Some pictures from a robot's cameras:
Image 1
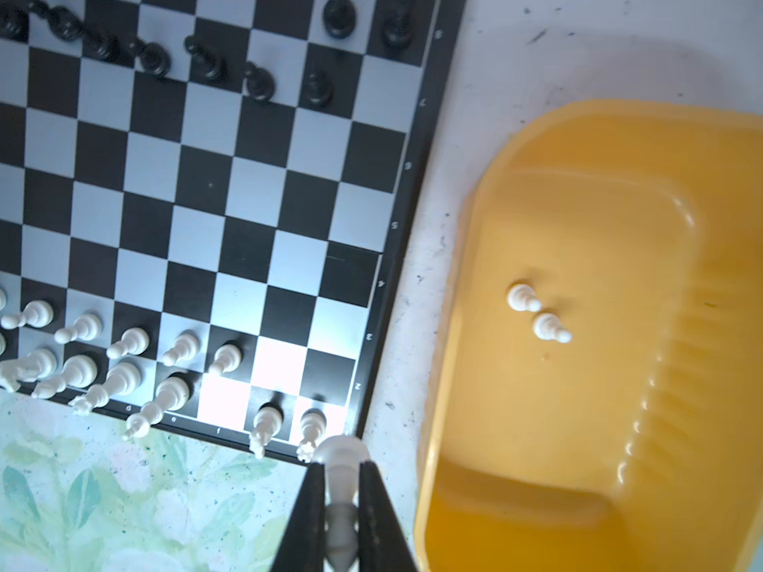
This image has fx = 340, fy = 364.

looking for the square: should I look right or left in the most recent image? left
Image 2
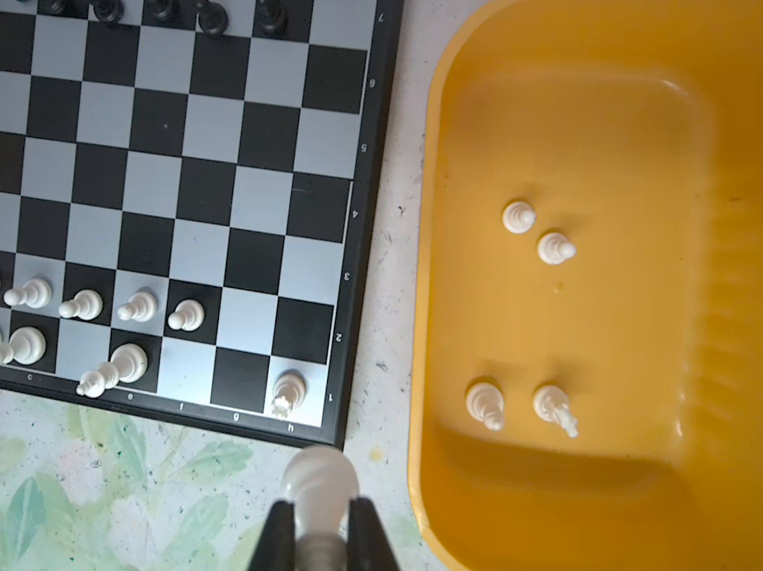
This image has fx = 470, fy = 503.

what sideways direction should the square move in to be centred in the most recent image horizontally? right
